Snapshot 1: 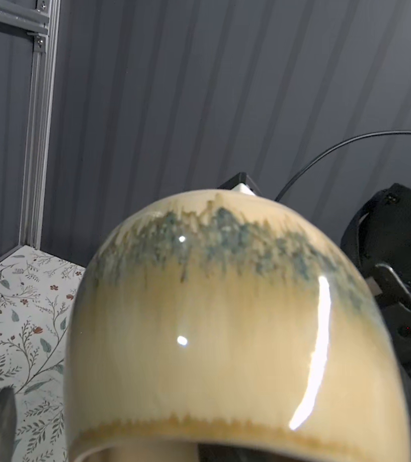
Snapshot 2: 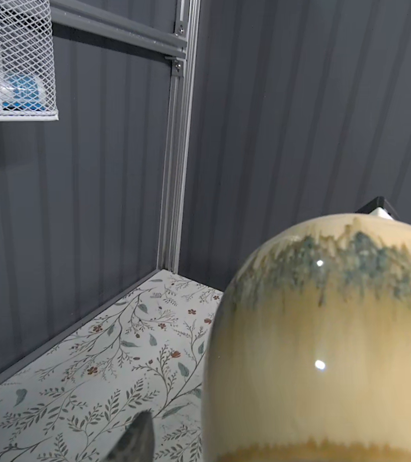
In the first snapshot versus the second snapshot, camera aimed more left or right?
Right.

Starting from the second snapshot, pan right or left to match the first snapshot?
Right.

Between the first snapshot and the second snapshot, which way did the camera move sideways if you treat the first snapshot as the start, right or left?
Left.

